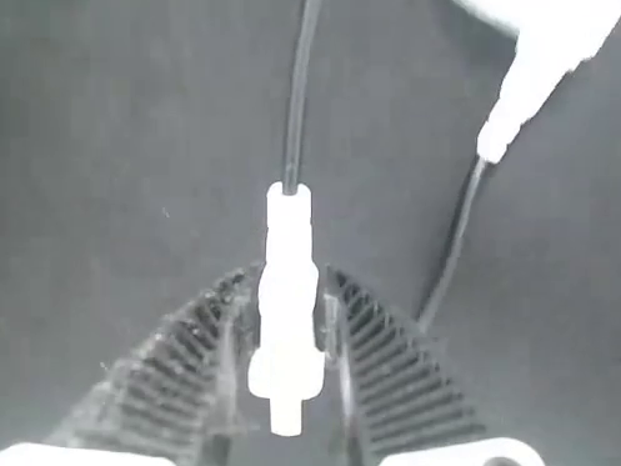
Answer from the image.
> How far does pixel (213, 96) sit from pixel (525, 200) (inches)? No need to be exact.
4 inches
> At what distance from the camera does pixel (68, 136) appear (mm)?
181 millimeters
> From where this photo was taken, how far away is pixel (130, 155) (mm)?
184 millimeters
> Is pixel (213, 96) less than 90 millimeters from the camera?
Nope
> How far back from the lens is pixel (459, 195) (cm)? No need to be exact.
19 centimeters
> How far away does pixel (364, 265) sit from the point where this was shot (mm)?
199 millimeters
